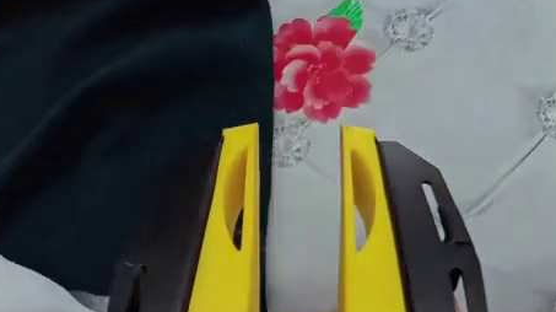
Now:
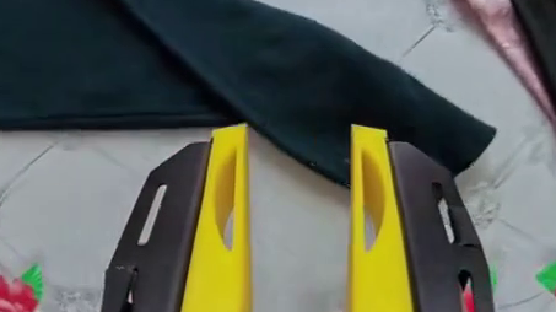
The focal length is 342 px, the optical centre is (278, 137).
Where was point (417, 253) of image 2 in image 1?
on the gripper
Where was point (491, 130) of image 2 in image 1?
out of view
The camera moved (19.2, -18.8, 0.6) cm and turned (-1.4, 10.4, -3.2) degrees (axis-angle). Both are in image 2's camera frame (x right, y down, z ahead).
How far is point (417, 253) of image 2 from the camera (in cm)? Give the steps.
In image 1: it moves with the camera, so can't triangulate
Depth ≈ 7.2 cm
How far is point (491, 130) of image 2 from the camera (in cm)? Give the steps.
In image 1: out of view, so can't triangulate
Depth ≈ 20.0 cm
